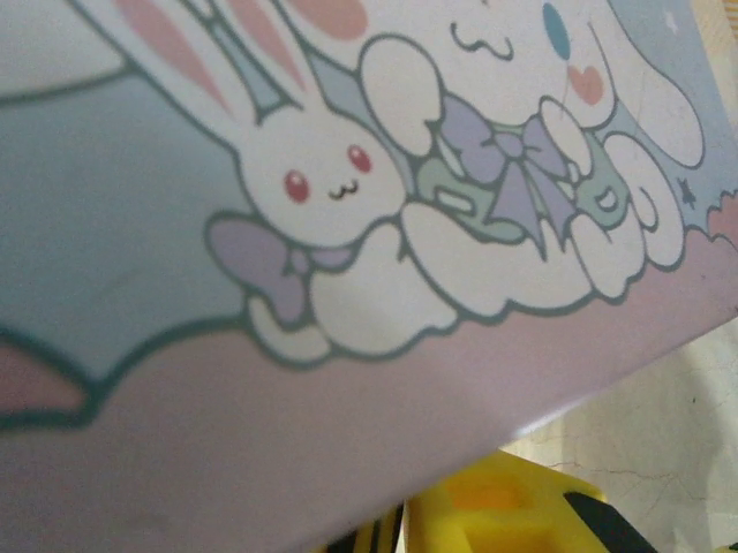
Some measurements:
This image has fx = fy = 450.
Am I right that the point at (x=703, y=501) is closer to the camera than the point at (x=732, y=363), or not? Yes
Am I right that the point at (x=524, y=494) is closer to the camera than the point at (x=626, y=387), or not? Yes
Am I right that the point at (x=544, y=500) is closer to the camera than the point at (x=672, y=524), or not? Yes
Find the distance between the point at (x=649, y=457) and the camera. ~19.0cm
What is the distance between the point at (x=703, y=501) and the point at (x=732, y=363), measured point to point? ~10.2cm
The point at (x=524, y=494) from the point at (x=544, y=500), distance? ~0.3cm
